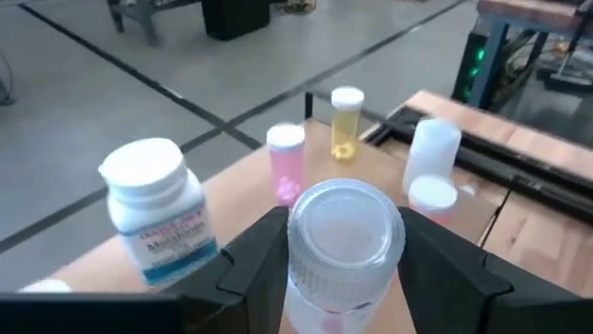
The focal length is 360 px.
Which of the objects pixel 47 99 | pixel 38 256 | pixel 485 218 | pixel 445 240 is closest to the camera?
pixel 445 240

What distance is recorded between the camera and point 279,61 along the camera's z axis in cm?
283.0

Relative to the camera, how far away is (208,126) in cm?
214.0

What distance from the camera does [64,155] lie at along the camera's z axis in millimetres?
1952

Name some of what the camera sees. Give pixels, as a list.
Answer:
- clear-capped bottle (345,241)

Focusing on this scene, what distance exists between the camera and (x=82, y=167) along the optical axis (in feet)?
6.15

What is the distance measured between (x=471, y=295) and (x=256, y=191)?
24.1 centimetres

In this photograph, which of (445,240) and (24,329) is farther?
(445,240)

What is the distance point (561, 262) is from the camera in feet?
1.31

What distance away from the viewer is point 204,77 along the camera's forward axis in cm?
262.5

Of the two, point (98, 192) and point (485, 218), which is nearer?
point (485, 218)

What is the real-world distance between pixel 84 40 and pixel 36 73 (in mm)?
701

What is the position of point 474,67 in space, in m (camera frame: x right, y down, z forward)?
(1.038, -0.578, 2.009)

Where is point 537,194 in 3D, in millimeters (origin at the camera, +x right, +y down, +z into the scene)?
(333, 38, 472)

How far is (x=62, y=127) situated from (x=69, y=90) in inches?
18.29

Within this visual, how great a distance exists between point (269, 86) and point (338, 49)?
2.852 feet

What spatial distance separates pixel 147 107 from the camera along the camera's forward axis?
232.1 centimetres

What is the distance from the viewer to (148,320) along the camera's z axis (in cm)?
3.5
